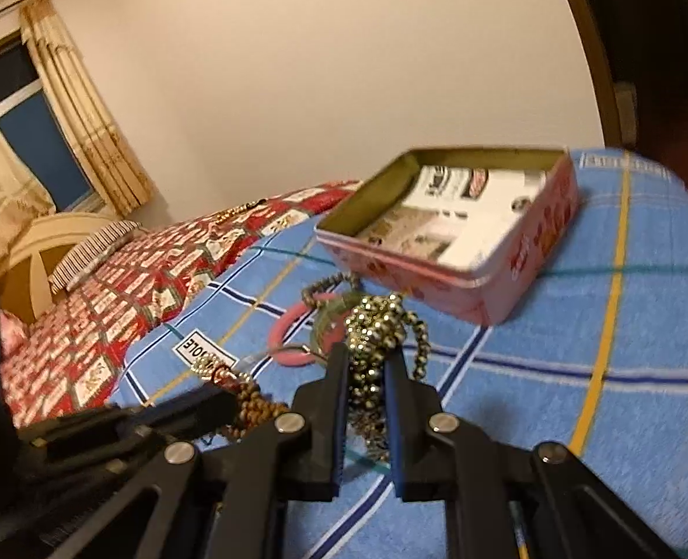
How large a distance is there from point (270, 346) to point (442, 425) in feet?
0.787

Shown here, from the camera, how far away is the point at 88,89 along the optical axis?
5.456 ft

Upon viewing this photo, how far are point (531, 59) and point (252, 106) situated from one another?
1.396 meters

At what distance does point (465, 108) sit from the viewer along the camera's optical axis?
119.3 centimetres

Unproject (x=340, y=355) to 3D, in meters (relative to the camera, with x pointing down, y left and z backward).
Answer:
(0.023, 0.001, -0.108)

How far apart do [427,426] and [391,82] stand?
1461mm

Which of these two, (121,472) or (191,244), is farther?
(191,244)

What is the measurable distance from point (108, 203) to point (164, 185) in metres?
0.456

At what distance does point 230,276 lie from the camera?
0.434 m

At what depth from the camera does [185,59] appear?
169.7 centimetres

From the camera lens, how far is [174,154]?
87.53 inches

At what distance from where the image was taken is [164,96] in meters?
2.022

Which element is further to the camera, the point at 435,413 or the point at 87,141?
the point at 87,141

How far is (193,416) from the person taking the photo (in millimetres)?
118

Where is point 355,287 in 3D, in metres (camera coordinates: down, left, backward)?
(0.007, -0.010, -0.308)

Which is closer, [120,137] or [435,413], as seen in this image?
[435,413]

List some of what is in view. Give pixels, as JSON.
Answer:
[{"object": "gold bead chain", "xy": [380, 327]}]

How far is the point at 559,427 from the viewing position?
133 millimetres
